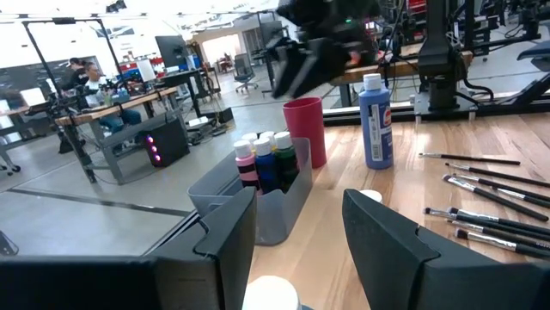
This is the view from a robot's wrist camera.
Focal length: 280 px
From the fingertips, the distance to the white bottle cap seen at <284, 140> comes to 31.7 cm.
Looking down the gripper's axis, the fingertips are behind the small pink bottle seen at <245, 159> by 33.3 cm.
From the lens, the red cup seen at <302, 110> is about 50.9 cm away.
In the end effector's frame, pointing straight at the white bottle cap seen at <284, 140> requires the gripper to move down.
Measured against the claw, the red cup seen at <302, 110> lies right.
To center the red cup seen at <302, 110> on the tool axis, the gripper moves 3.6 cm right and 3.8 cm down.
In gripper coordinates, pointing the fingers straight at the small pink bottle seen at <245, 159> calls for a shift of 6.3 cm left and 10.4 cm down.
